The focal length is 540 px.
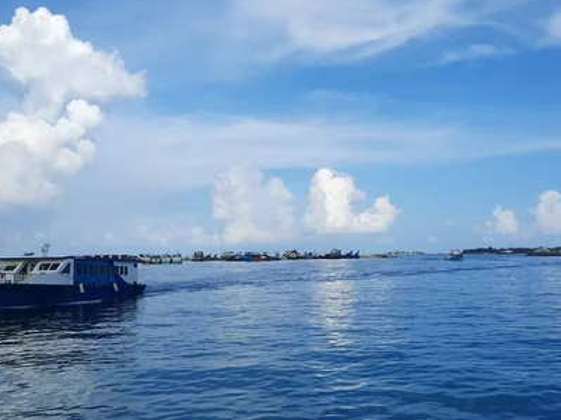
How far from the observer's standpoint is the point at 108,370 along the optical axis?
2772 cm

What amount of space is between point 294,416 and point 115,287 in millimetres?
58062

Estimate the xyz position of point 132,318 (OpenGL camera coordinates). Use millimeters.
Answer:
(-13735, -10092, -51845)

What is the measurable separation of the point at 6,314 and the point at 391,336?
40.7 m

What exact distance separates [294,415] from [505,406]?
24.4 ft

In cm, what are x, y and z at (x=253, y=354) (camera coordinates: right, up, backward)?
(-142, -804, -3045)

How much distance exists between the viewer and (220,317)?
50161 millimetres

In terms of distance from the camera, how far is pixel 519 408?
18463 millimetres

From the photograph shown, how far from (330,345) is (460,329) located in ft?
33.8

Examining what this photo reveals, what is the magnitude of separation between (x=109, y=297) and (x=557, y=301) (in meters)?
53.2

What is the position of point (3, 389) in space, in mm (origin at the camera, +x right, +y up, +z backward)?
(-11866, -7717, -24496)

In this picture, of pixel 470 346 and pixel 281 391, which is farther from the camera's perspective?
pixel 470 346

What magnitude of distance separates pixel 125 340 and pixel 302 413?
72.0 feet

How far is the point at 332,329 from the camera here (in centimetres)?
3993

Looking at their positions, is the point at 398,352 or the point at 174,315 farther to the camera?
the point at 174,315

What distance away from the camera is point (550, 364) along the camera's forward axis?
25.0 meters

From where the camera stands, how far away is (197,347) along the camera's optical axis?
33.5 m

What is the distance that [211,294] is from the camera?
78.8m

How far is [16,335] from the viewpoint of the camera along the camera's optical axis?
4205 cm

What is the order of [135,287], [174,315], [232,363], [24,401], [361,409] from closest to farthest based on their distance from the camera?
1. [361,409]
2. [24,401]
3. [232,363]
4. [174,315]
5. [135,287]

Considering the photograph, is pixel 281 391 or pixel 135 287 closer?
pixel 281 391

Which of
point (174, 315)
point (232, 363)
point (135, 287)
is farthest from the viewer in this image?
point (135, 287)

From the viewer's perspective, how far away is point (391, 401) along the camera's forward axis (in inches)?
787
